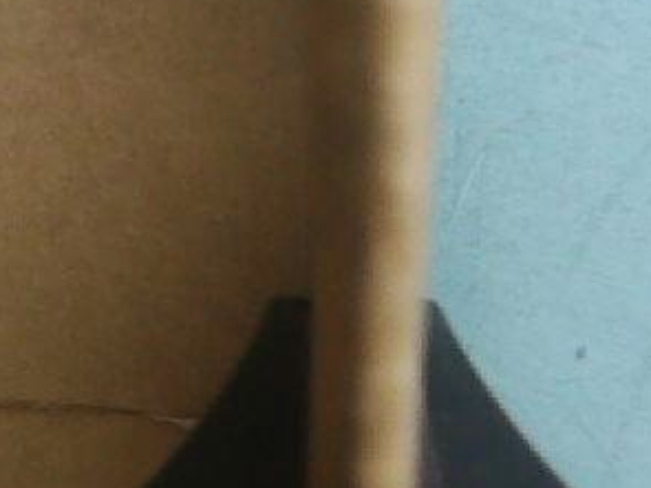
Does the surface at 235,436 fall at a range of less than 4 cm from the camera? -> Nope.
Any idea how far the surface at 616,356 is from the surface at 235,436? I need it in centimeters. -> Going straight from the surface at 616,356 to the surface at 235,436 covers 27.4 cm.
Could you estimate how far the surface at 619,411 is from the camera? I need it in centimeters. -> The distance from the camera to the surface at 619,411 is 34.8 cm.
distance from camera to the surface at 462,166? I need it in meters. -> The surface at 462,166 is at a depth of 0.348 m.
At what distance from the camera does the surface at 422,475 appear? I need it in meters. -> In camera coordinates, the surface at 422,475 has a depth of 0.089 m.
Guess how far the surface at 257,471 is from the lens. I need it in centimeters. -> The estimated depth of the surface at 257,471 from the camera is 8.7 cm.
